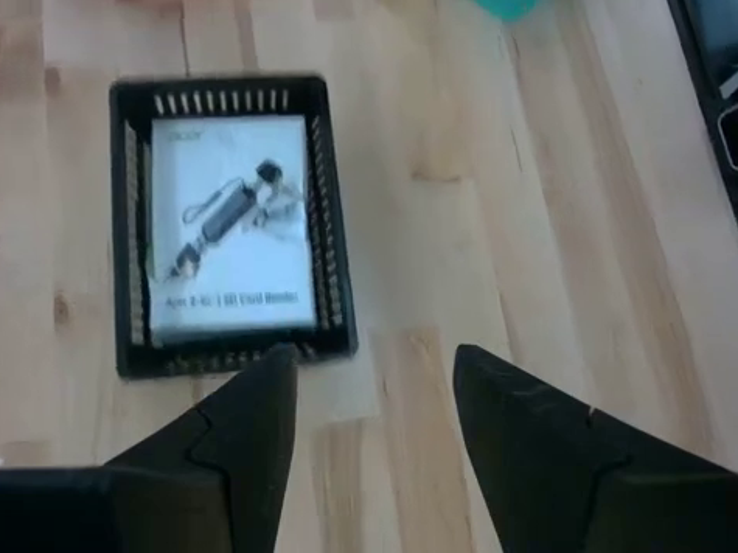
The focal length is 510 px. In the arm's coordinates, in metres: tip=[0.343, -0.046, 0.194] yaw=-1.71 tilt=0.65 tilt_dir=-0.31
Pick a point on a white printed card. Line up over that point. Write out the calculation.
White printed card: pixel (227, 227)
Going straight down, the gripper lands at: (311, 403)
Gap right in the image ≈ -0.047 m
Gap up in the image ≈ 0.086 m
Image right, in the arm's axes = (cos(yaw), sin(yaw)) = (cos(-1.71), sin(-1.71)) = (-0.139, -0.990)
Image up, in the arm's axes = (-sin(yaw), cos(yaw)) = (0.990, -0.139)
Move = gap right × image right + gap up × image up = -0.047 × (-0.139, -0.990) + 0.086 × (0.990, -0.139) = (0.092, 0.035) m
New position = tip + move = (0.343, -0.046) + (0.092, 0.035) = (0.435, -0.011) m
Length of the move = √(0.092² + 0.035²) = 0.098 m
Lined up before the move (within 0.02 m)? 0.098 ≥ 0.02, so no
